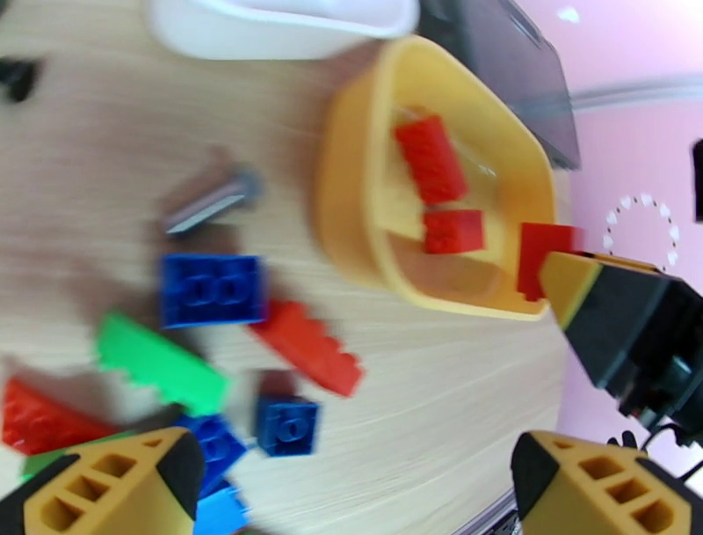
**Copying the photo's arrangement of the red lego at 293,335 and the green brick at 157,362 onto a shelf, which side would the red lego at 293,335 occupy, left or right?**
right

**Suppose the lens faces south horizontally: is the green brick at 157,362 more to the west or east of the image centre?**
east

**If one were laid flat on top of the other, which could end up completely hidden from above, the red lego at 293,335 or the yellow tray at 369,207?**
the red lego

**If the yellow tray at 369,207 were used as a stand-in for the size of the red lego at 293,335, would that overestimate or underestimate the size of the red lego at 293,335?**
overestimate

